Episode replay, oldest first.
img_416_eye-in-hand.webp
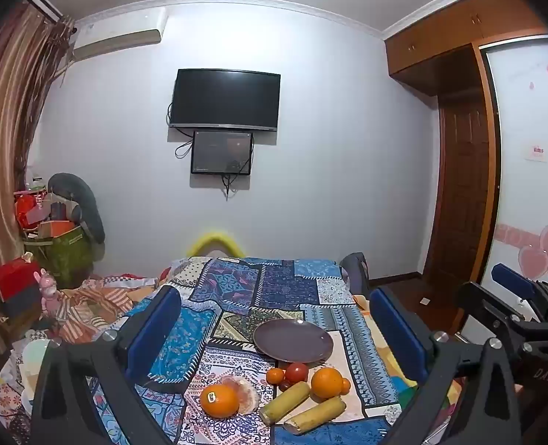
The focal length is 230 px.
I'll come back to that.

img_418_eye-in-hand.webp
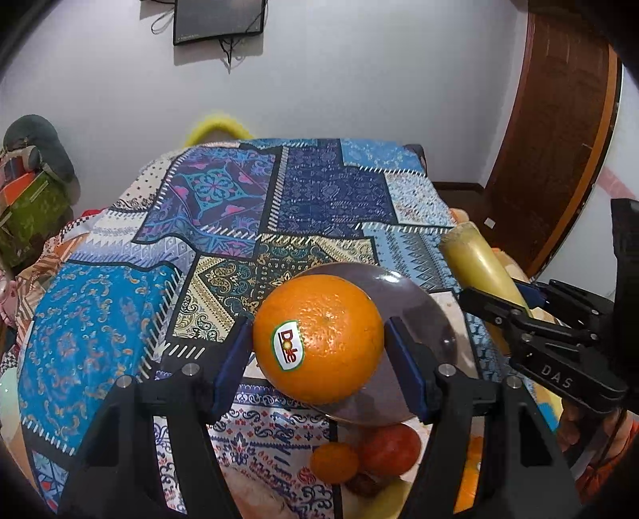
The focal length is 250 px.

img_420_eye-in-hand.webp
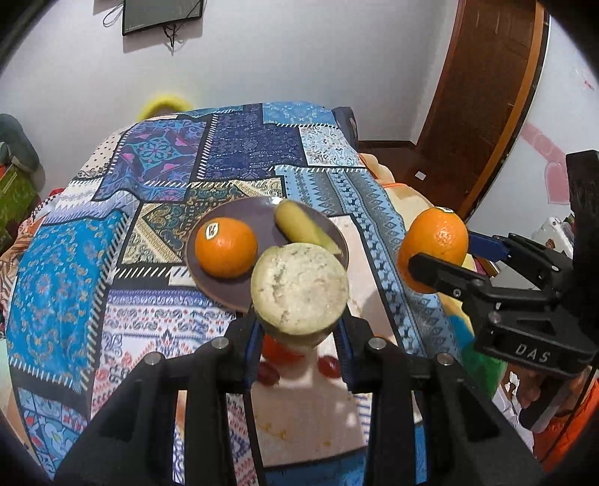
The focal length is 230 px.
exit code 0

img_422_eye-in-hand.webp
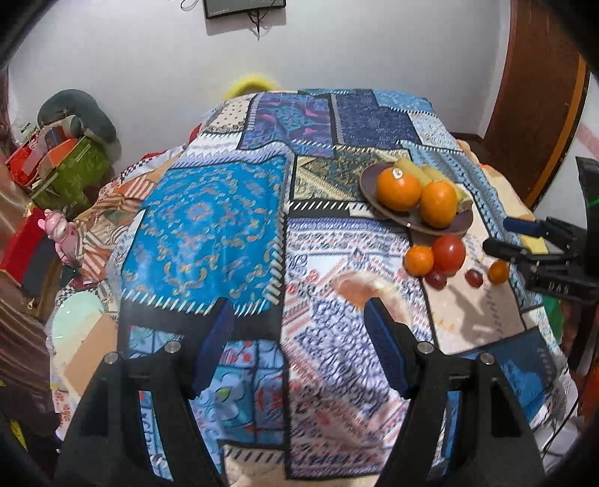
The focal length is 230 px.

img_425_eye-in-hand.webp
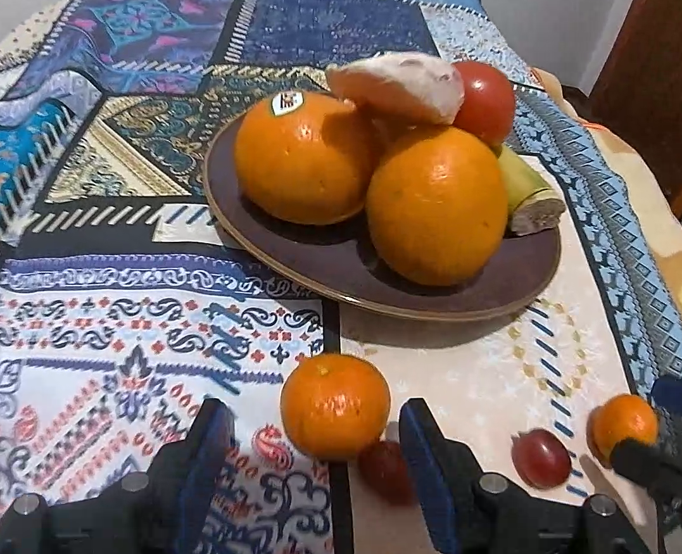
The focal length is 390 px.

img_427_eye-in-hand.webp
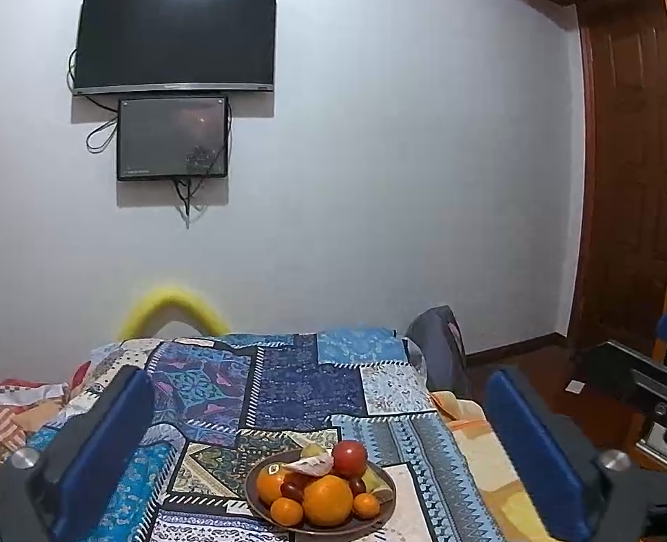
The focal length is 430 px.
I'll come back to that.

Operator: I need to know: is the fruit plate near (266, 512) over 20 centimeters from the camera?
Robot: yes
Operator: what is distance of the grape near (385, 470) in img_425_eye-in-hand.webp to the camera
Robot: 12 centimeters from the camera.
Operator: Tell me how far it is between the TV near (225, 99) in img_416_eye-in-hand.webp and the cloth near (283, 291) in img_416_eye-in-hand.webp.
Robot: Straight line: 124 centimeters.
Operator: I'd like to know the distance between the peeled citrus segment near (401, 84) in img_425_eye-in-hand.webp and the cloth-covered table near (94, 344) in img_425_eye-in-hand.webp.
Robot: ~15 centimeters
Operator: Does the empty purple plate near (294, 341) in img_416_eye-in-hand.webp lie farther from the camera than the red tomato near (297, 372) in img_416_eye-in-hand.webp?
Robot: yes
